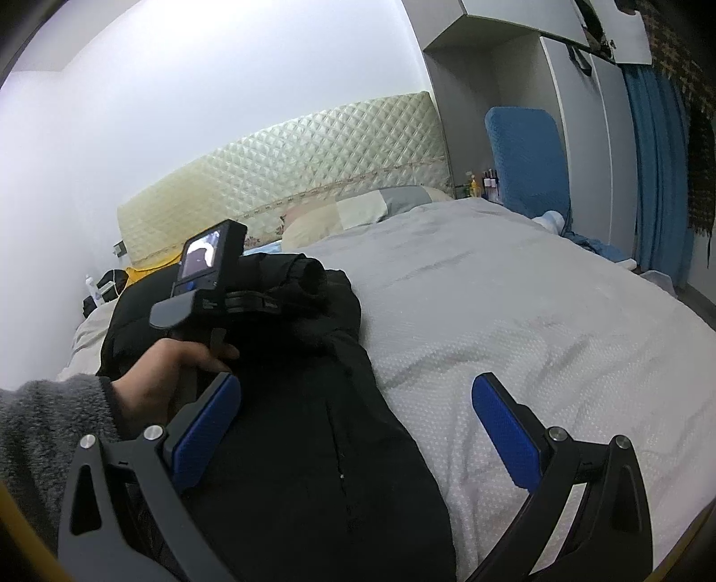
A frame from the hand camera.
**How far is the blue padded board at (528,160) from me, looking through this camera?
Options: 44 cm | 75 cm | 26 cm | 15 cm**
75 cm

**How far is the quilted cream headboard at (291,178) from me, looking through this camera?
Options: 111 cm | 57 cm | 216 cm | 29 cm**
111 cm

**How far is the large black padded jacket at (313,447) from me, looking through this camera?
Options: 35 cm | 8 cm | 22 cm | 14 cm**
22 cm

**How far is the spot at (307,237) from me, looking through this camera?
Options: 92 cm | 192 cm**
92 cm

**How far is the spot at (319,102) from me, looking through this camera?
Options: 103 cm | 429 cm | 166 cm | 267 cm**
103 cm

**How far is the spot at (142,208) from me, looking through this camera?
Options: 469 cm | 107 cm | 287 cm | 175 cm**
107 cm

